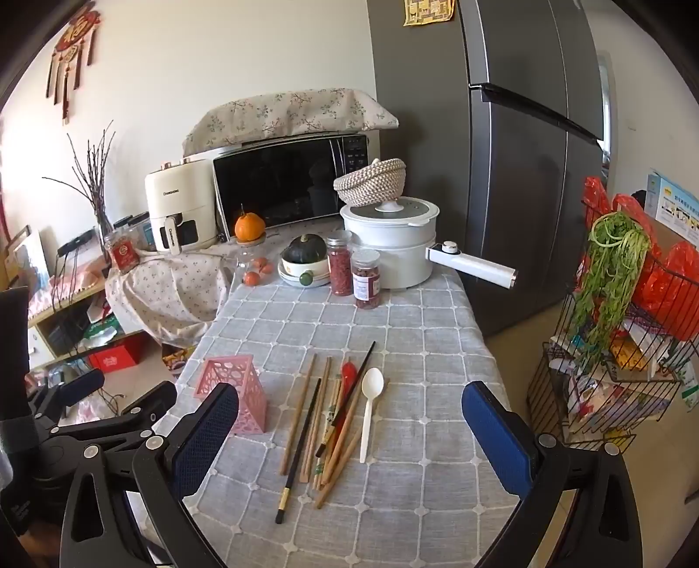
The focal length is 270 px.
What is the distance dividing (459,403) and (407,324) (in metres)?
0.208

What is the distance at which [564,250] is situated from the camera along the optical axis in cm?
81.8

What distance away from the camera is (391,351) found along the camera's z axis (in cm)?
48.3

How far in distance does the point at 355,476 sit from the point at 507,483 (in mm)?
286

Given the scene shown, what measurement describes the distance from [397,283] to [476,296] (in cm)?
28.9

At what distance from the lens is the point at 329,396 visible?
1.351 ft

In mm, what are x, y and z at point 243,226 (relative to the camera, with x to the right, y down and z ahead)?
(-272, -203, 616)

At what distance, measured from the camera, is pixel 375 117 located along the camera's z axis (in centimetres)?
61.2

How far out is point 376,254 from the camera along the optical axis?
542 mm

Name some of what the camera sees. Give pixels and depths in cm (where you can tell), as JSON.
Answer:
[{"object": "red utensil", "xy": [348, 376], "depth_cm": 43.7}, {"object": "wire rack", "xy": [612, 350]}, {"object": "pink perforated holder", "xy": [252, 403], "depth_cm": 34.0}, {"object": "grey checked tablecloth", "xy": [415, 332], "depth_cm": 51.7}, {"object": "white spoon", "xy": [370, 406], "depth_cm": 37.3}, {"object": "black chopstick", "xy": [297, 452], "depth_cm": 32.6}]

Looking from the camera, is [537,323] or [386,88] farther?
[537,323]

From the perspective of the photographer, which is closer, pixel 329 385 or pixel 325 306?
pixel 329 385

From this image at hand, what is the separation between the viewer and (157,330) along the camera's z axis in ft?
2.389

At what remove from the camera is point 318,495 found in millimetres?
272

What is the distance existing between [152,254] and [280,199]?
0.482m

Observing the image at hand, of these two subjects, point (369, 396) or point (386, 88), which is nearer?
point (369, 396)

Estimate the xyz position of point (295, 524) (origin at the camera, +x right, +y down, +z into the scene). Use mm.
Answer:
(-66, 259, 240)

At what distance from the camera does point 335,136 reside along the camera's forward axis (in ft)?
2.137
